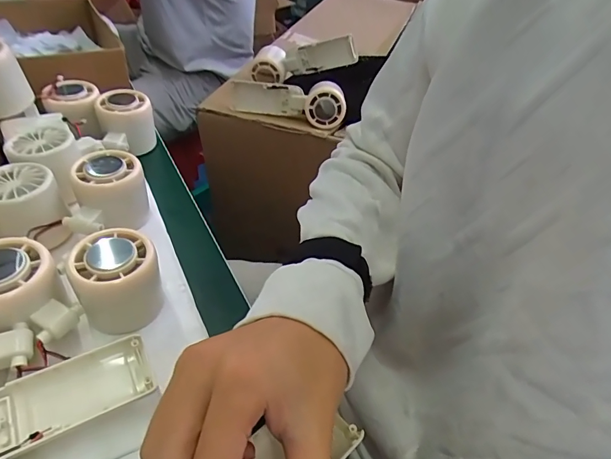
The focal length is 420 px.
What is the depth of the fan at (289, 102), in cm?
60.6
